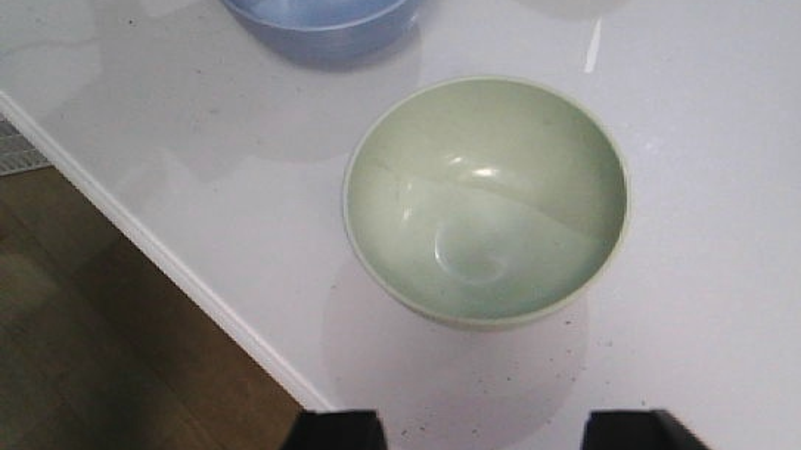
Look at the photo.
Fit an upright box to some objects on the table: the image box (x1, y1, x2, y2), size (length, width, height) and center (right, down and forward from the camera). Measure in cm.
1. light green bowl: [344, 77, 628, 328], [12.6, 10.6, 6.8], [4.1, -0.5, 36.1] cm

